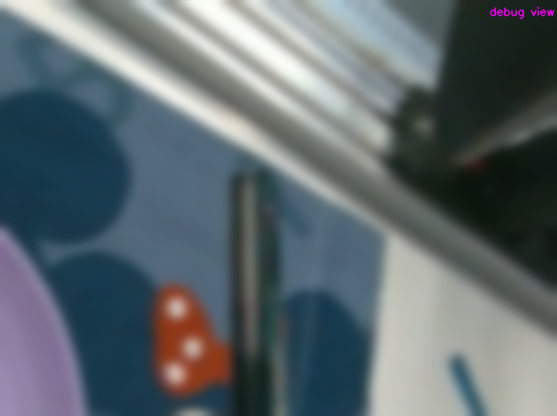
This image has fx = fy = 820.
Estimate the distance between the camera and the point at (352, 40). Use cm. Looks like 52.5 centimetres.
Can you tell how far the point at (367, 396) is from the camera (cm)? Around 43.5 centimetres.
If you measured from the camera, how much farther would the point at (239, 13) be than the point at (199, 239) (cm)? Depth difference is 7.3 centimetres.
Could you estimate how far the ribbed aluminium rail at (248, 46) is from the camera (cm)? 46.1 centimetres from the camera.
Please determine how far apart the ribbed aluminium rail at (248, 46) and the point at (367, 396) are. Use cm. They're about 20.0 centimetres apart.
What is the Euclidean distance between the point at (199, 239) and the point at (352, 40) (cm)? 19.7 centimetres or so.
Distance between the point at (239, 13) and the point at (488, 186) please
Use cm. Around 20.3 centimetres.
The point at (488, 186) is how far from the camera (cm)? It's about 55.2 centimetres away.
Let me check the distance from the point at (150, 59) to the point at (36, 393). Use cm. ~18.7 centimetres
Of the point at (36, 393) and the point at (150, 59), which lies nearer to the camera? The point at (36, 393) sits closer.
